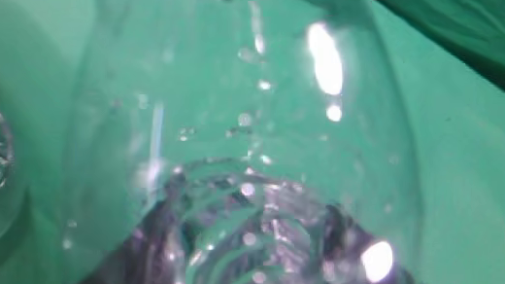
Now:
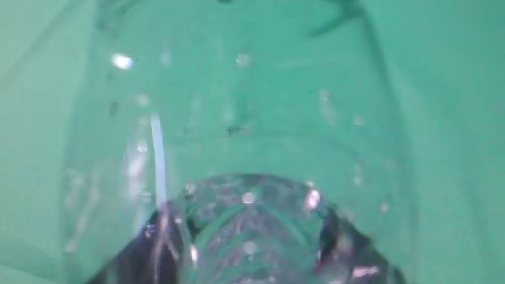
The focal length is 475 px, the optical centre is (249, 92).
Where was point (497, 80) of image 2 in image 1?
out of view
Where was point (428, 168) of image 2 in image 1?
out of view
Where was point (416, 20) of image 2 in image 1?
out of view
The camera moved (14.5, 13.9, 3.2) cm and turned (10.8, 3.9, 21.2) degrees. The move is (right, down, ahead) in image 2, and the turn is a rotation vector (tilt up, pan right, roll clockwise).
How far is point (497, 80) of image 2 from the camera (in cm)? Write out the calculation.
Match in image 1: out of view, so can't triangulate
Depth ≈ 32.9 cm
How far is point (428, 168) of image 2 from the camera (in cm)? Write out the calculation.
Match in image 1: out of view, so can't triangulate
Depth ≈ 28.4 cm
